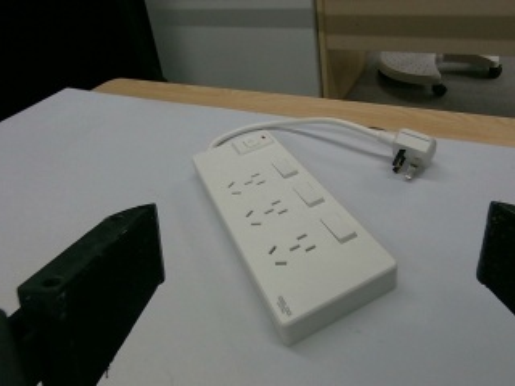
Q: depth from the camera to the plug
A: 30.9 centimeters.
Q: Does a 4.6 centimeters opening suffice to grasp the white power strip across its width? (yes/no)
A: No
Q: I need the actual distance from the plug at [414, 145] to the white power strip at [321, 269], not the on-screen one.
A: Roughly 15.2 centimeters.
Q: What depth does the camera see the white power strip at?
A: It's 22.9 centimeters away.
